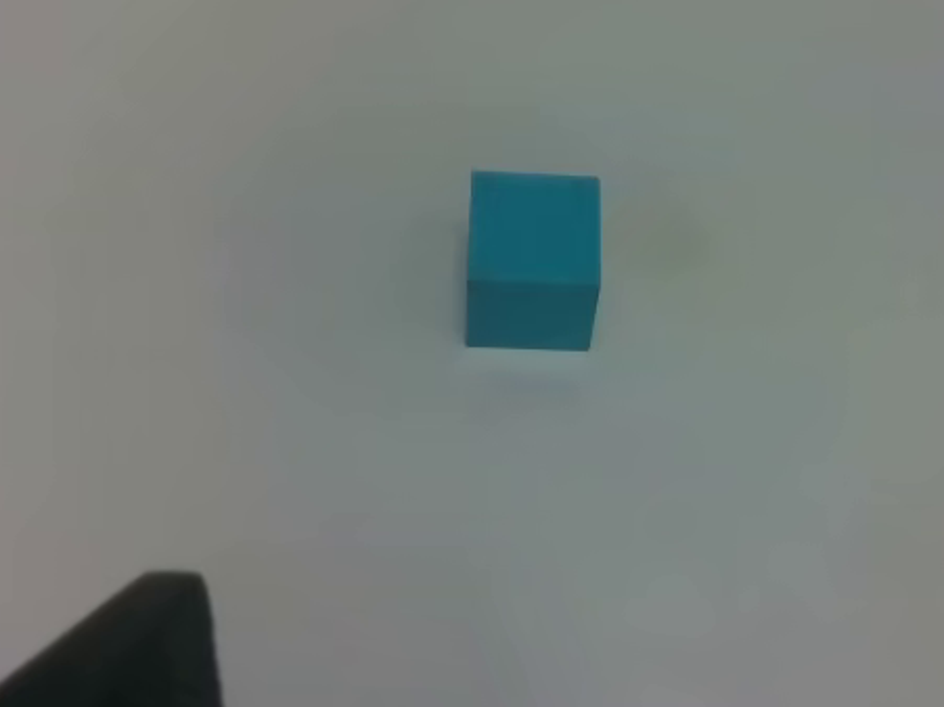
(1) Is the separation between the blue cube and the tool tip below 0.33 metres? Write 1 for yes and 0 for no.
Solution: 1
